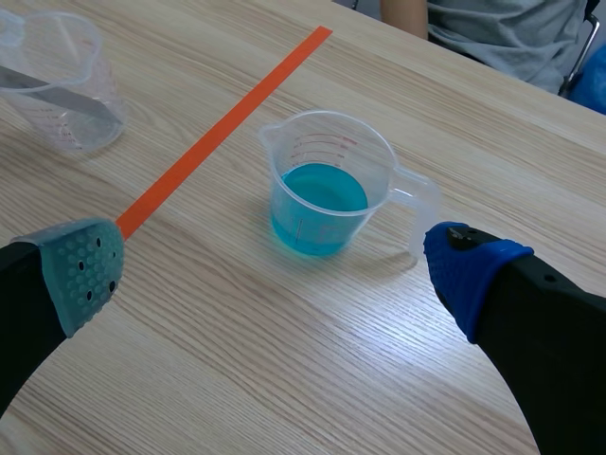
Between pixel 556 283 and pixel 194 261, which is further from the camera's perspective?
pixel 194 261

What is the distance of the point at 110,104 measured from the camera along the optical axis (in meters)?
0.324

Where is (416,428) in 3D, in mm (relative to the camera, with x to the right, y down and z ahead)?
(75, 142, 257)

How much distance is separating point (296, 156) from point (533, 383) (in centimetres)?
25.4

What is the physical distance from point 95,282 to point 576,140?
1.656 feet

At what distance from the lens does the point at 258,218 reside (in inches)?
12.90

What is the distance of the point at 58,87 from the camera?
27.0 cm

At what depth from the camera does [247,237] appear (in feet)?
1.043

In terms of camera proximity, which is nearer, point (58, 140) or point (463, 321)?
point (463, 321)

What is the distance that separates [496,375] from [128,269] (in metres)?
0.297

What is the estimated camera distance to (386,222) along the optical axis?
1.115ft

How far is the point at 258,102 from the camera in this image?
1.313 ft

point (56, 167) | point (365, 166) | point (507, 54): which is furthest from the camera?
point (507, 54)

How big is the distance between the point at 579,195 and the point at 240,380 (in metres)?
0.378

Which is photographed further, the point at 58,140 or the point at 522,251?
the point at 58,140

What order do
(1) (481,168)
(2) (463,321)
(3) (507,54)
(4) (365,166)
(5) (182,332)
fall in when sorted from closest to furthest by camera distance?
(2) (463,321) → (5) (182,332) → (4) (365,166) → (1) (481,168) → (3) (507,54)

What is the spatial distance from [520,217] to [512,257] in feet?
1.053

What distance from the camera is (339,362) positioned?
0.899 ft

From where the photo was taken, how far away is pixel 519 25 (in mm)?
649

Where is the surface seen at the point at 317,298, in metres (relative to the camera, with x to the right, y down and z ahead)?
(0.007, 0.058, 0.297)

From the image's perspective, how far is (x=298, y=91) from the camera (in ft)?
1.364

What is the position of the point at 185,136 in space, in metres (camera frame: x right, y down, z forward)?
(-0.122, -0.087, 0.366)

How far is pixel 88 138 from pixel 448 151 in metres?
0.351
